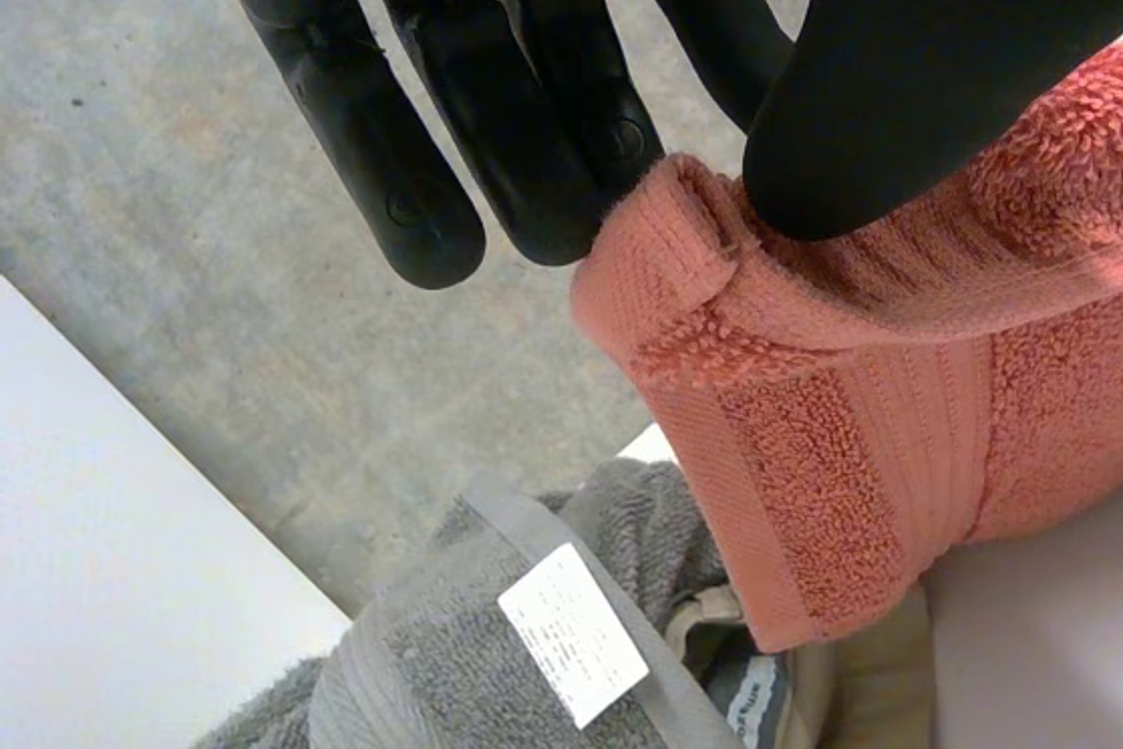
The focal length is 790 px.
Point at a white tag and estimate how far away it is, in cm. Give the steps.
Location: (556, 607)
Edge pixels: (534, 571), (615, 700)
Apparent size = sqrt((615 - 534)**2 + (700 - 571)**2) = 152 px
True size ~ 4.4 cm
Distance from the camera = focal length * true size / apparent size = 790 * 4.4 / 152 = 22.9 cm
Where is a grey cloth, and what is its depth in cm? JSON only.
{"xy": [431, 669], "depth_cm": 24.1}
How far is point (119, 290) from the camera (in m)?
0.592
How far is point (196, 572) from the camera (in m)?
0.546
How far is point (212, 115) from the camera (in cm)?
58.5
